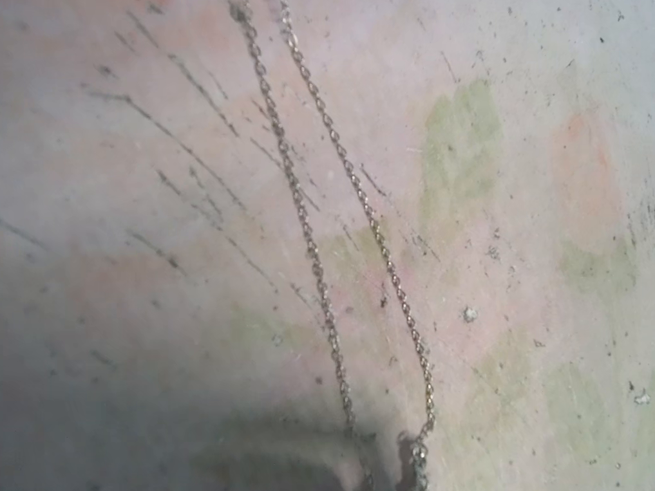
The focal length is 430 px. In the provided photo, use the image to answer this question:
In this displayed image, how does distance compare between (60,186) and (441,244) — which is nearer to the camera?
(60,186)

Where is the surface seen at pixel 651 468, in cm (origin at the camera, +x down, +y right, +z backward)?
(8.3, 12.8, -15.0)

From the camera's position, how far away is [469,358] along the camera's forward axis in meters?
0.11

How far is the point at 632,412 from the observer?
0.15m

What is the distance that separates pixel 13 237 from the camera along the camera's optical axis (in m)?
0.08

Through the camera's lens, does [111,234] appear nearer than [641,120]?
Yes

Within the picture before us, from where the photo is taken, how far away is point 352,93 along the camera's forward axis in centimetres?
10.5

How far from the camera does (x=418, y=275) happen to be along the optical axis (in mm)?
109

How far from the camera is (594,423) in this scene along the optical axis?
136 mm

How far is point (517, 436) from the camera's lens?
0.393ft

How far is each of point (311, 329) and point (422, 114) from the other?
0.197 feet

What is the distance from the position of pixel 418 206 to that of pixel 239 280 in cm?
4.8

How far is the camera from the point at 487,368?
0.383ft

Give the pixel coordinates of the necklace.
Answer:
(326, 127)

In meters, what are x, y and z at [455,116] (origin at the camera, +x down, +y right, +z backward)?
(-0.034, 0.036, -0.118)

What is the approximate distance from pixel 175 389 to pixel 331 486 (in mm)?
39

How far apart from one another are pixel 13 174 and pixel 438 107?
0.298 ft

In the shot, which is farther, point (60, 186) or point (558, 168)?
point (558, 168)
